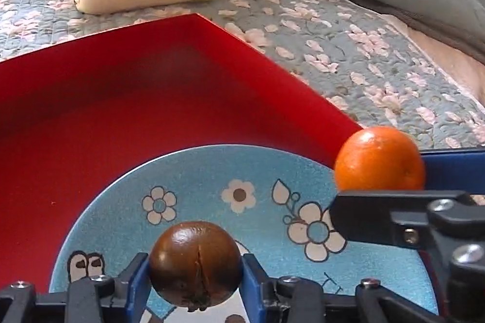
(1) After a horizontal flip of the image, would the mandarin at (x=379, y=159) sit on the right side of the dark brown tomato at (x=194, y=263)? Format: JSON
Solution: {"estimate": "no"}
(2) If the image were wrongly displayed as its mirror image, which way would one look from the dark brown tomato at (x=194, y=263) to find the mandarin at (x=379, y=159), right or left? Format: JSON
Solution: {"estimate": "left"}
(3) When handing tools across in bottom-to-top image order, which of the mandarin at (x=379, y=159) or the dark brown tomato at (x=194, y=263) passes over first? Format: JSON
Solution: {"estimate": "the dark brown tomato"}
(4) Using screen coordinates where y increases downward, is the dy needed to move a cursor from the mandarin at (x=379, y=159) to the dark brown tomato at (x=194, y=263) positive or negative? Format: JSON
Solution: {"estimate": "positive"}
